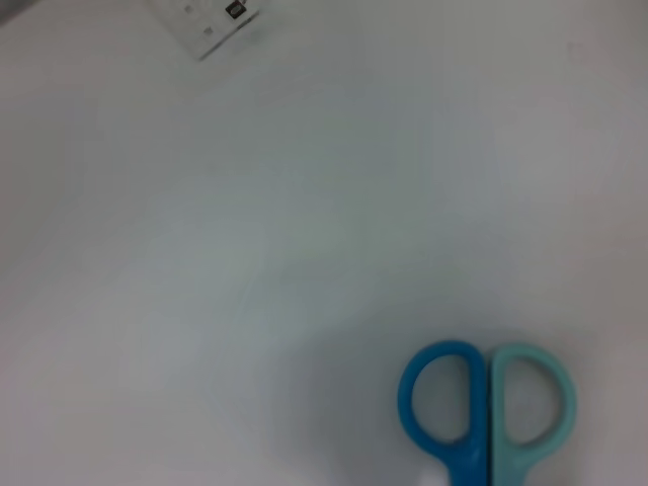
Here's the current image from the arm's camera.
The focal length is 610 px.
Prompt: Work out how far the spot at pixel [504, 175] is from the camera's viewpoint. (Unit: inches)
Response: 7.7 inches.

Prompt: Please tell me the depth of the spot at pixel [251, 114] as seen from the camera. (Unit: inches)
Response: 7.8 inches.

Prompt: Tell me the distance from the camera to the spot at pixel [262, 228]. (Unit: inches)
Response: 7.7 inches.

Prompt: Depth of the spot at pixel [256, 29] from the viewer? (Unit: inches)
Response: 8.0 inches.

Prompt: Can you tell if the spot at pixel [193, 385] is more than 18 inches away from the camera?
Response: No.

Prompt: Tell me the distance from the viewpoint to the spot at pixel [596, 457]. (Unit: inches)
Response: 7.3 inches.

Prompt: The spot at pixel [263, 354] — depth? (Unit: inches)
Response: 7.5 inches.

